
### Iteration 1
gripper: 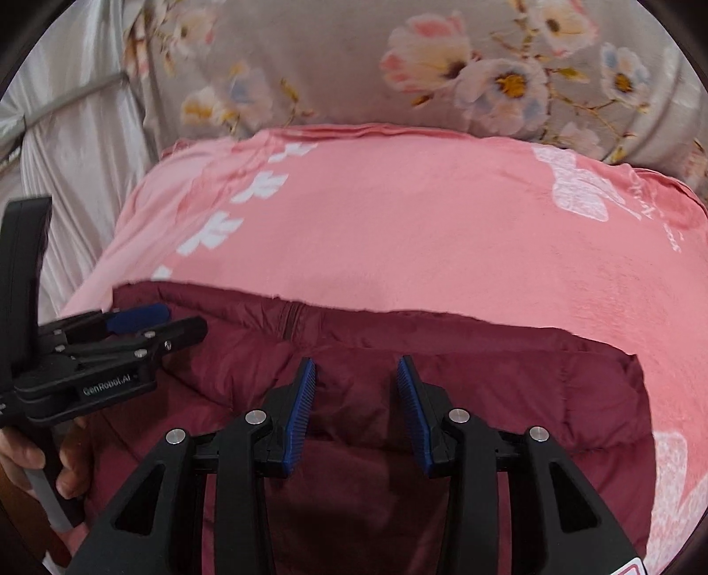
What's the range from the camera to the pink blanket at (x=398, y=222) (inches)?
12.8
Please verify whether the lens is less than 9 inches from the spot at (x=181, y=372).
Yes.

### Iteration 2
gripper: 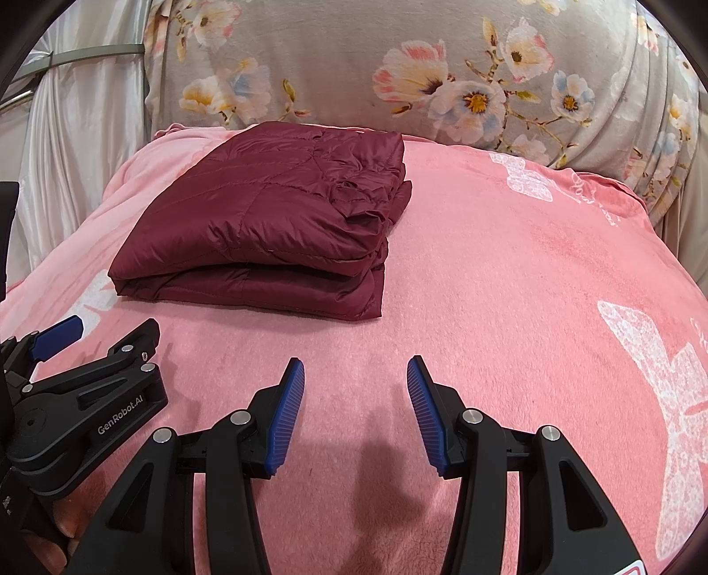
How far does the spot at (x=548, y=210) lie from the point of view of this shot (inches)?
15.3
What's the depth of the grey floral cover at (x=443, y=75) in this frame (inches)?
18.2
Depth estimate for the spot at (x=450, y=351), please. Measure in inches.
6.6
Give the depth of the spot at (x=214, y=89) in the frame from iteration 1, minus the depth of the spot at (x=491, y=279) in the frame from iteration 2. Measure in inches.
9.7
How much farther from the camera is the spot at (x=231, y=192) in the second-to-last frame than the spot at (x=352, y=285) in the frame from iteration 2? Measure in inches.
12.2
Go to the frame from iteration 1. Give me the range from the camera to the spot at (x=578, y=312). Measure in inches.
7.5
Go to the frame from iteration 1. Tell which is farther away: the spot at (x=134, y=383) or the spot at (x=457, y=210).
spot at (x=457, y=210)
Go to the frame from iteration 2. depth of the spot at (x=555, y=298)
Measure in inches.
8.1
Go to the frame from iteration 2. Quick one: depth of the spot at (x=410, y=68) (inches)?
18.0
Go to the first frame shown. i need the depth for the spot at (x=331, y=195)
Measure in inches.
15.9
